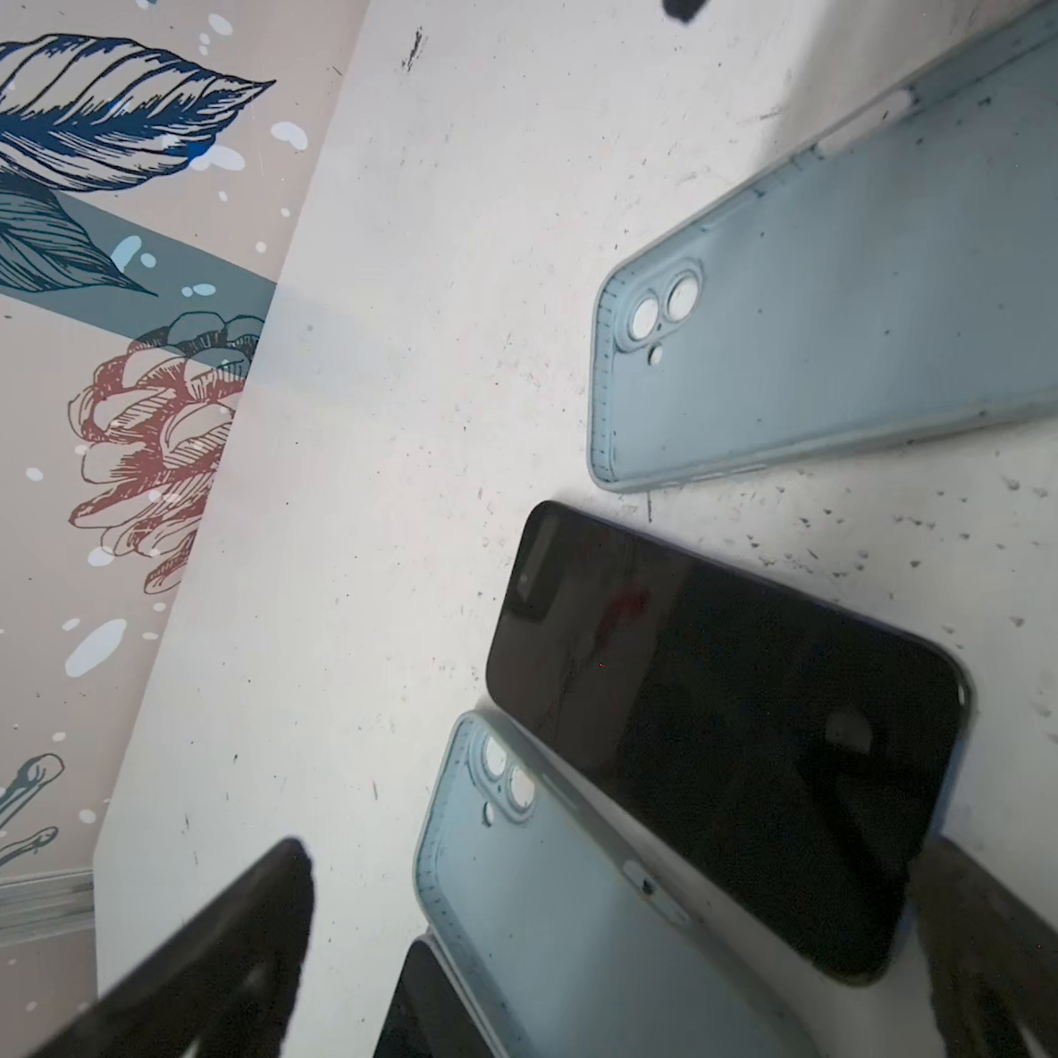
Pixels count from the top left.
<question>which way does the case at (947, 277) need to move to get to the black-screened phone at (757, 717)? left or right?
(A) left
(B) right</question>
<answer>(A) left</answer>
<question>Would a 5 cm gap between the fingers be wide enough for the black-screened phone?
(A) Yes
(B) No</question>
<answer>(B) No</answer>
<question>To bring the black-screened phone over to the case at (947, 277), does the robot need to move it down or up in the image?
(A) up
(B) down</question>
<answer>(A) up</answer>
